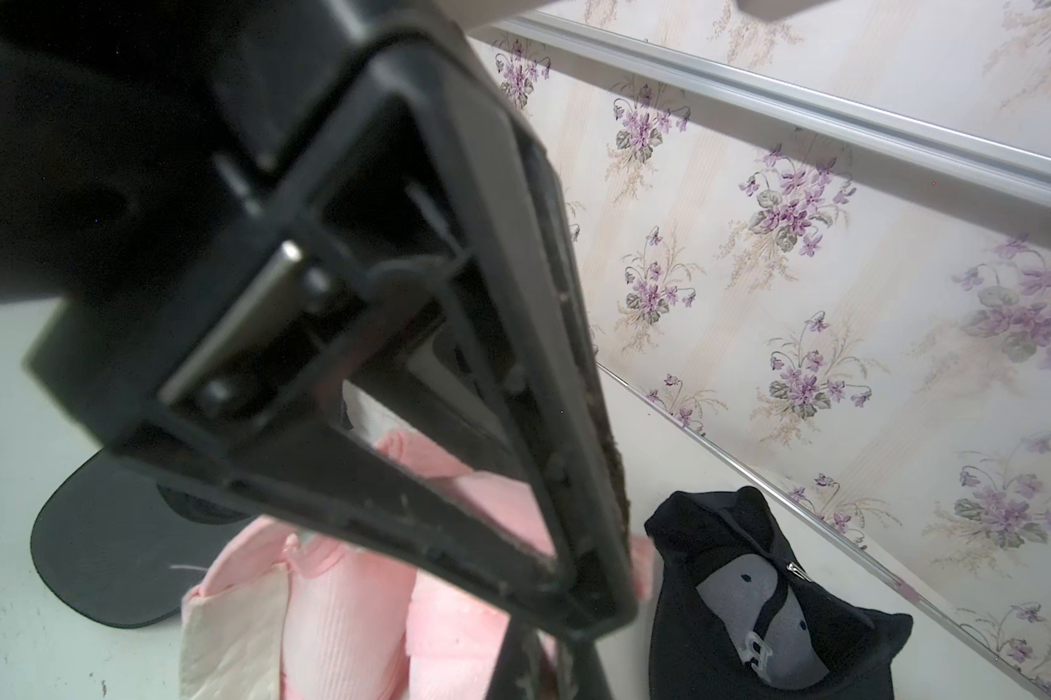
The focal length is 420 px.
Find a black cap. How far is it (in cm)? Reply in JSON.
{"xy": [769, 659], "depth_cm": 38.3}
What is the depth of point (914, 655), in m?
0.43
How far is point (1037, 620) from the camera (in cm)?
45.3
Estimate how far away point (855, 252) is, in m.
0.47
